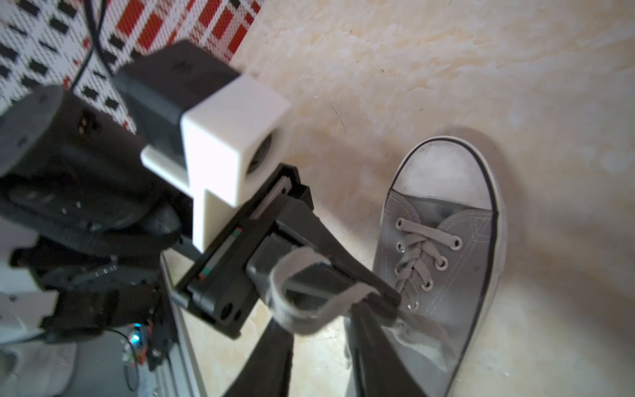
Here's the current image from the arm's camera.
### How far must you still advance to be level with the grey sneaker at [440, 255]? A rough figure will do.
approx. 6 cm

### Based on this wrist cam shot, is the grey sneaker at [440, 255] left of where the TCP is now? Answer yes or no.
no

